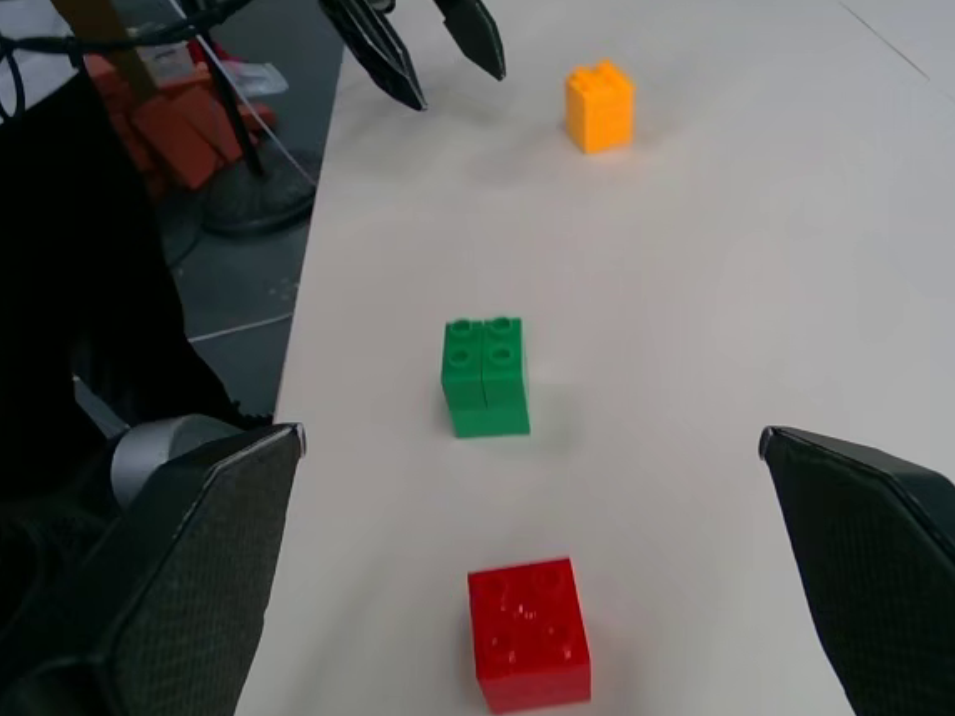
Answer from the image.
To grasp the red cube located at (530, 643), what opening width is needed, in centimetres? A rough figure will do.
3
